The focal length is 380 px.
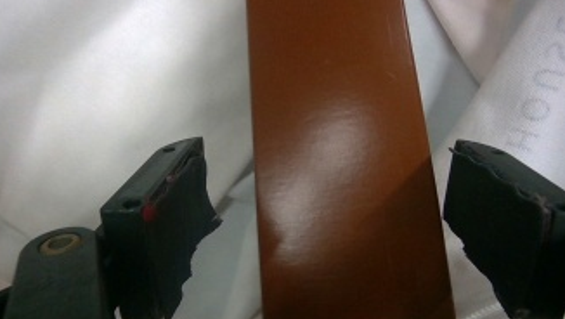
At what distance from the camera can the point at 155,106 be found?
174 mm

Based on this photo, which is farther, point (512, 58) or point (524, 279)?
point (512, 58)

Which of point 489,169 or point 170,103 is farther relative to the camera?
point 170,103

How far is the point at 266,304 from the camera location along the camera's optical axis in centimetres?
9.8

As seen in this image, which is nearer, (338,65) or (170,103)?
(338,65)

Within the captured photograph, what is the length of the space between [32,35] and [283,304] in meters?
0.14

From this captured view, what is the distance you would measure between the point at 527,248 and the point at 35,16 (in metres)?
0.18

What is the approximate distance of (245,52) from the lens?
6.97 inches

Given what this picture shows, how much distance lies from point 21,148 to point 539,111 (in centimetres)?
20.8

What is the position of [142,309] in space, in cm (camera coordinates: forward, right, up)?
(7.4, -2.7, -2.9)

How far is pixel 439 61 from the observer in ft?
0.57

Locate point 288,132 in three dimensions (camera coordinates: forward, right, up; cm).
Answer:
(10.8, 0.2, 0.8)

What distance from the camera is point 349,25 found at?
0.369 feet

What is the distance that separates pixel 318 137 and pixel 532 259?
58 mm

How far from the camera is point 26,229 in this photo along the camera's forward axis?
16.6 centimetres

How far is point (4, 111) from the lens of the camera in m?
0.15

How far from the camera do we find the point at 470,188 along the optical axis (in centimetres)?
8.5

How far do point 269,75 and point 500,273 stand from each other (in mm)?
79

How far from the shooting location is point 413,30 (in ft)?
0.58

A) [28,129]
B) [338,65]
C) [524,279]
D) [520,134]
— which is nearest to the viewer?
[524,279]

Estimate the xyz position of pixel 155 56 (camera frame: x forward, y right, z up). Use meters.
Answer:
(0.175, -0.059, 0.048)

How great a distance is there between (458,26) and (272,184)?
0.13m

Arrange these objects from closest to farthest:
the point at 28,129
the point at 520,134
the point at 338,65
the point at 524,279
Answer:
the point at 524,279, the point at 338,65, the point at 520,134, the point at 28,129
